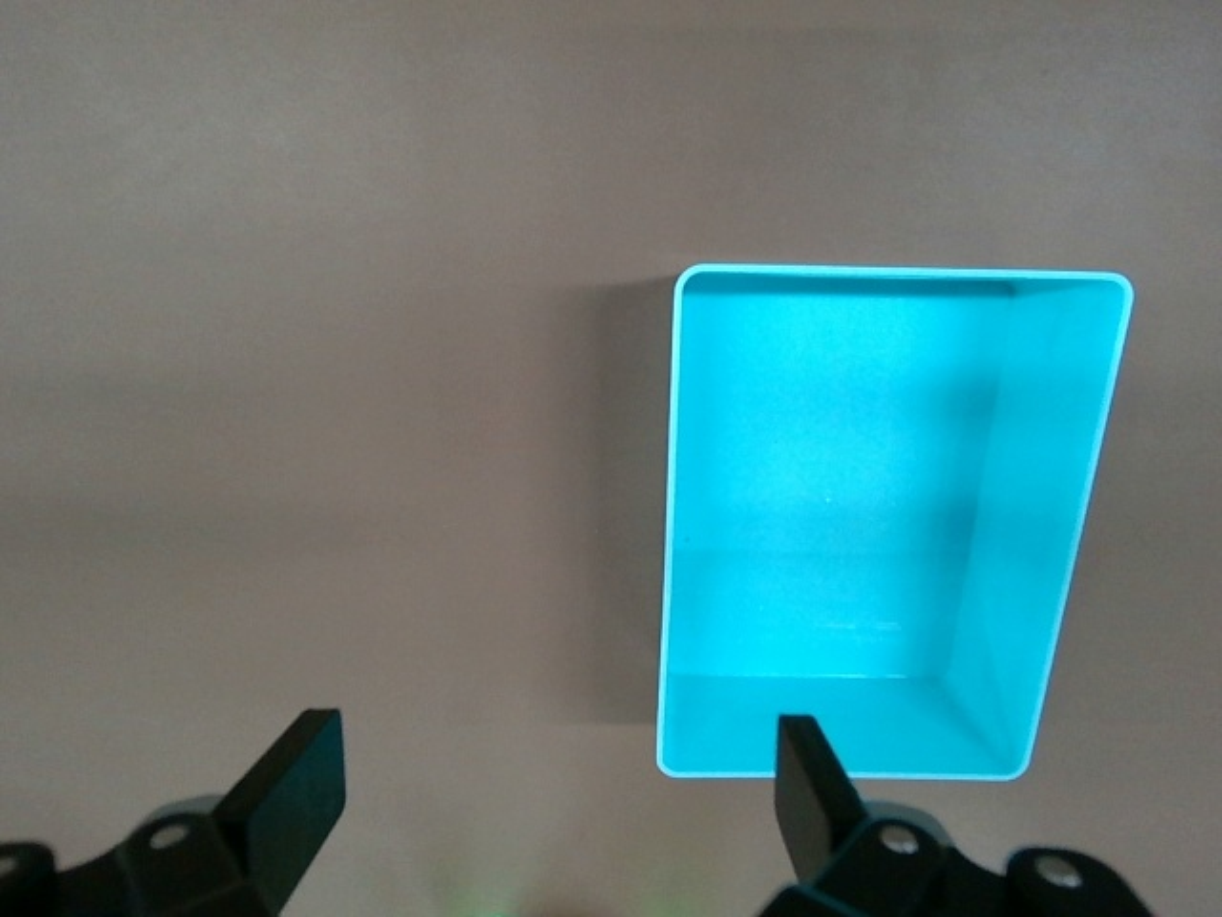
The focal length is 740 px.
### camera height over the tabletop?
19.3 inches

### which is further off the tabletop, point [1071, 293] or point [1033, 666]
point [1033, 666]

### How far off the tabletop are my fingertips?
13.8 inches

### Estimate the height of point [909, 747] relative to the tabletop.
3.0 inches

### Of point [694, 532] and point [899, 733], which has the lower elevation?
point [694, 532]

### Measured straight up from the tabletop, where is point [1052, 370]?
2.0 inches

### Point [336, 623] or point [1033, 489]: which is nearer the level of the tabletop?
point [336, 623]

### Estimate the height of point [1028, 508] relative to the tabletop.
2.2 inches

